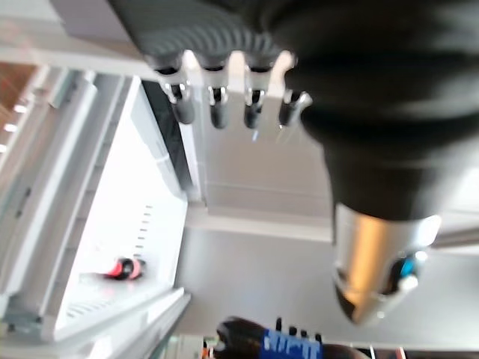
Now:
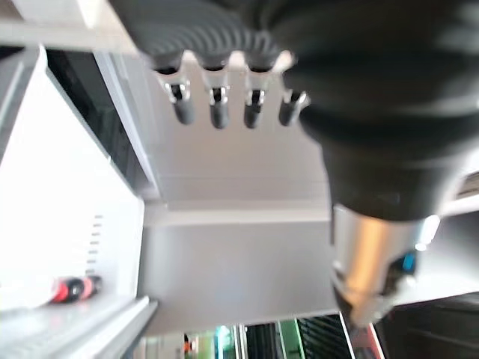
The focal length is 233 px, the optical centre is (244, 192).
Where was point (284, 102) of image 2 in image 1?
on the gripper
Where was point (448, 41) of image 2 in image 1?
on the gripper
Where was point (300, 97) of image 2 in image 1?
on the gripper
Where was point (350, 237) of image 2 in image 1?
on the gripper
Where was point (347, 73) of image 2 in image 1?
on the gripper
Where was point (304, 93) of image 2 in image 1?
on the gripper
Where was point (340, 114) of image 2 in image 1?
on the gripper
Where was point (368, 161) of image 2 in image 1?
on the gripper
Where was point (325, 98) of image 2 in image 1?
on the gripper
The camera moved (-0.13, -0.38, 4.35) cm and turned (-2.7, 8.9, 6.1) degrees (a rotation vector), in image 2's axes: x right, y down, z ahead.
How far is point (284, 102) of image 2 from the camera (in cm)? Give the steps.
In image 1: it moves with the camera, so can't triangulate
Estimated depth: about 17.3 cm
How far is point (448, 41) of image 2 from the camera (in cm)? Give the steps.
In image 1: it moves with the camera, so can't triangulate
Estimated depth: about 4.3 cm
